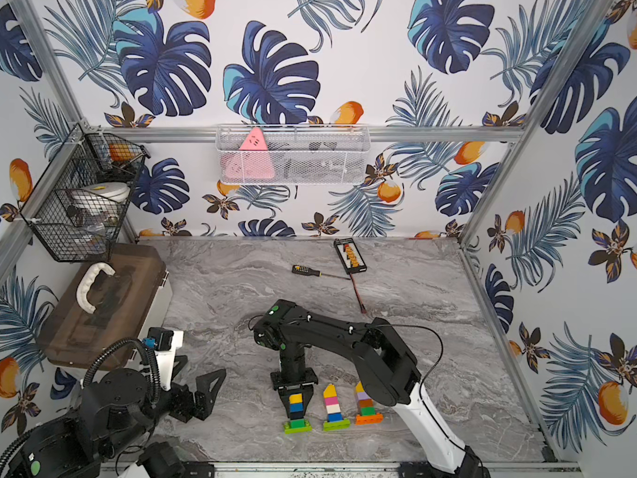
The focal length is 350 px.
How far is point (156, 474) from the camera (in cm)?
64.5
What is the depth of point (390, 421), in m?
0.848
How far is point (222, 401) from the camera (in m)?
0.877
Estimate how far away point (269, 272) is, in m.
1.140
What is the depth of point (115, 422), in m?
0.433
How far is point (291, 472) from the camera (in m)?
0.780
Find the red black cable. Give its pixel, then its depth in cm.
(354, 281), 111.1 cm
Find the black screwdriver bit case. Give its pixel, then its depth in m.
(353, 261), 1.148 m
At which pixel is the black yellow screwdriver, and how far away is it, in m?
(296, 268), 1.117 m
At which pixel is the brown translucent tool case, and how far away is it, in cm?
(109, 300), 84.1 cm
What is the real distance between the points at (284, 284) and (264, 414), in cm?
40.3
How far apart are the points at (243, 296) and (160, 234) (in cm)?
42.8
